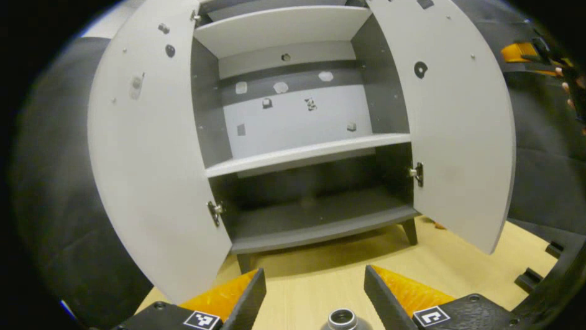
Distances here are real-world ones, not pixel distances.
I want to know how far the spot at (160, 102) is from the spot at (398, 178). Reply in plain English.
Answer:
The Euclidean distance from the spot at (160, 102) to the spot at (398, 178) measures 54.2 centimeters.
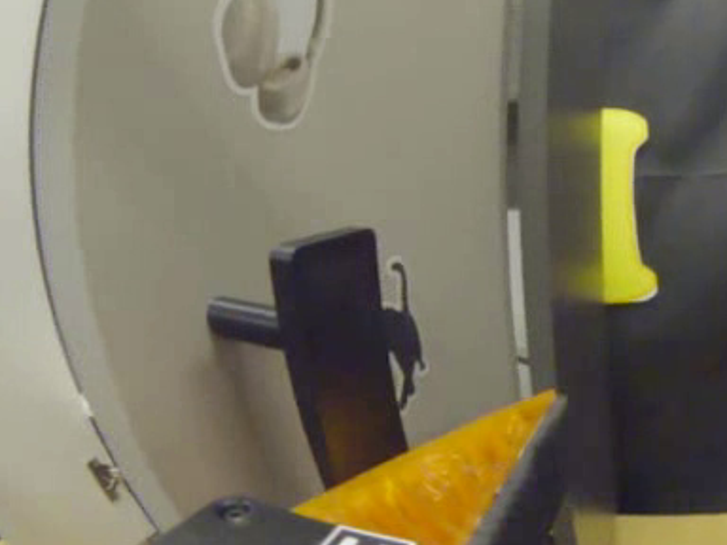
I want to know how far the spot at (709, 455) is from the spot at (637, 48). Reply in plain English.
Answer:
The Euclidean distance from the spot at (709, 455) to the spot at (637, 48) measures 78.2 centimeters.
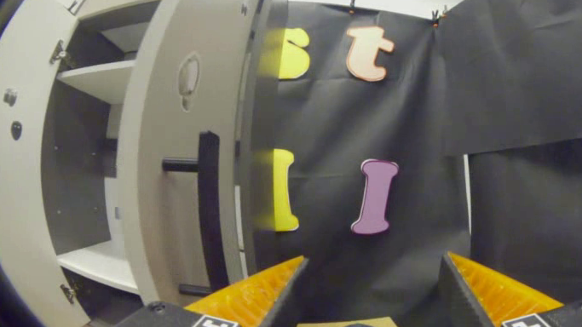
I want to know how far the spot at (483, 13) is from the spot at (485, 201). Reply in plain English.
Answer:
The Euclidean distance from the spot at (483, 13) to the spot at (485, 201) measures 79.3 centimeters.
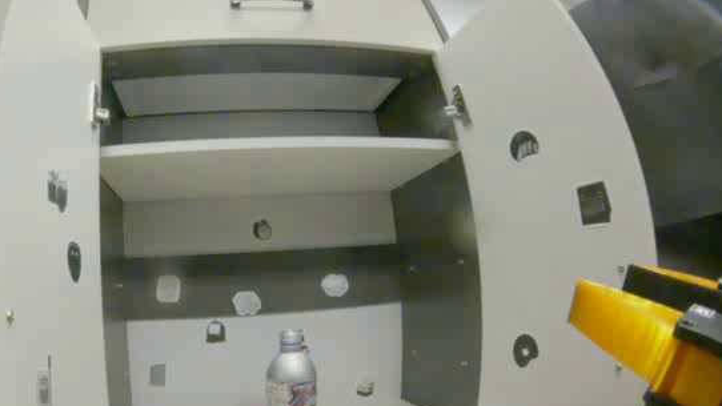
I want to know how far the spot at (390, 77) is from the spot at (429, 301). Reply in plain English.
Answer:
The Euclidean distance from the spot at (390, 77) to the spot at (429, 301) measures 40.3 centimeters.
